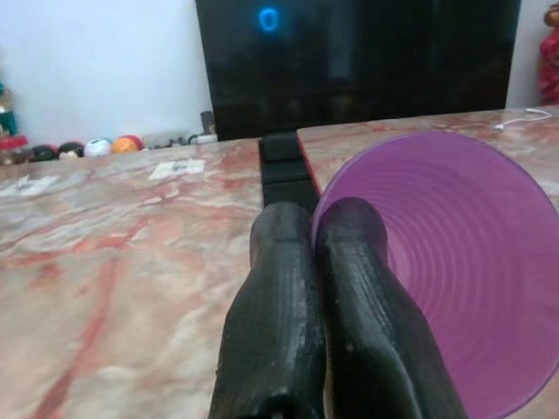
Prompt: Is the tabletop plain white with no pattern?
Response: No, it's marbled with reddish veins.

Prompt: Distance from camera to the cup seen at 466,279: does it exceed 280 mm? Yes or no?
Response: No.

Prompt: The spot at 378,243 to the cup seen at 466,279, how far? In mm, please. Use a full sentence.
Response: distance from the spot at 378,243 to the cup seen at 466,279 is roughly 64 mm

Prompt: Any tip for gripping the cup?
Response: Pinch it gently by the rim so the thin wall doesn't deform.

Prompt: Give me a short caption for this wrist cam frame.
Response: Gripper at a purple cup on a marbled table

